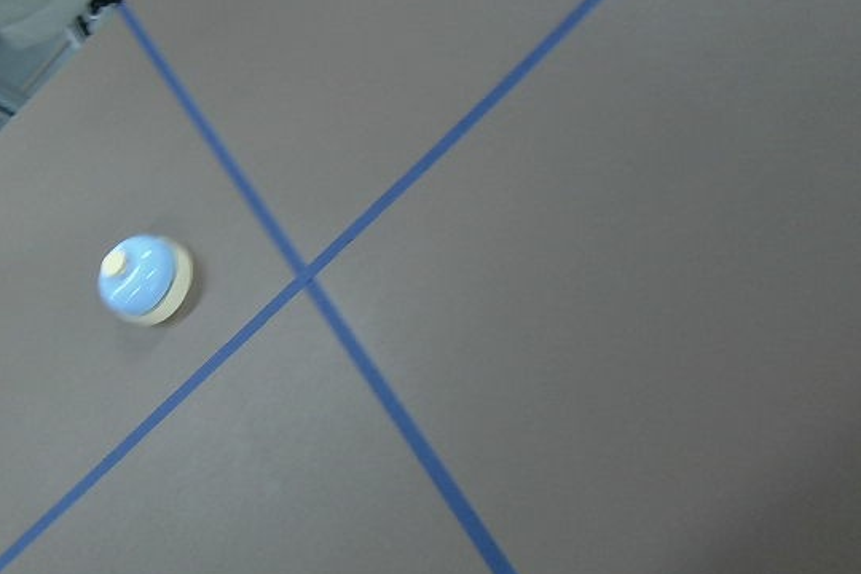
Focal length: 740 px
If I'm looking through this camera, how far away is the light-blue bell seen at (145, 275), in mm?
about 533 mm
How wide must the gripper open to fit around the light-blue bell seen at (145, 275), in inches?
about 2.5 in
